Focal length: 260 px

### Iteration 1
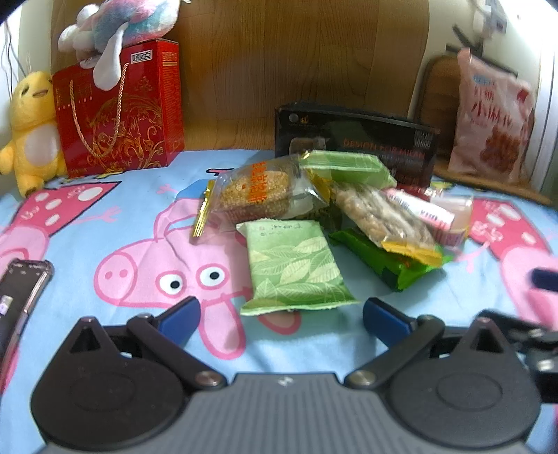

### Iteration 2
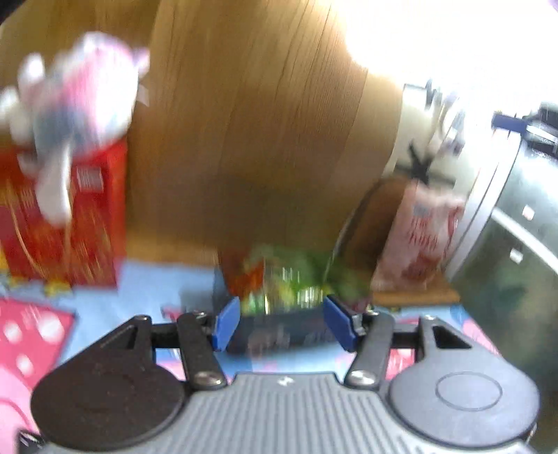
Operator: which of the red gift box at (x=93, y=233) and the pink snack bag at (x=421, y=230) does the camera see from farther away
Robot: the pink snack bag
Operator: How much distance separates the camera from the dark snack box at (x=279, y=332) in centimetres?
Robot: 30.9 centimetres
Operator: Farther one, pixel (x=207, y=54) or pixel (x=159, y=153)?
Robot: pixel (x=159, y=153)
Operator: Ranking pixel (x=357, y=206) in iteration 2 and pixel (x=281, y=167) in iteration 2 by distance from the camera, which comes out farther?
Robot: pixel (x=357, y=206) in iteration 2
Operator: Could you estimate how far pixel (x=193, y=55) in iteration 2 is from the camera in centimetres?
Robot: 27.2 centimetres
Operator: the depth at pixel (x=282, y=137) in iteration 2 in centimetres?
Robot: 35.8 centimetres
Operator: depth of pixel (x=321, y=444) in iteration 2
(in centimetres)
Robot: 3.8 centimetres
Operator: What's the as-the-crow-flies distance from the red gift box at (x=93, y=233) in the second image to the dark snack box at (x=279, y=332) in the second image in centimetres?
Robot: 27.7 centimetres
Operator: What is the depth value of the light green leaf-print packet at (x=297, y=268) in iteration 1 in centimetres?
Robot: 15.5 centimetres
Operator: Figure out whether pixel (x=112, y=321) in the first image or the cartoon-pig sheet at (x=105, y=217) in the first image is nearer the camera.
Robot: pixel (x=112, y=321) in the first image
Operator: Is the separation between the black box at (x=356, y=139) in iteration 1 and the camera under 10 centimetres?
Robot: no
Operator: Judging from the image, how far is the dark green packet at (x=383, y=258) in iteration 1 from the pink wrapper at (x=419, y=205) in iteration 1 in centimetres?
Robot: 6.8 centimetres
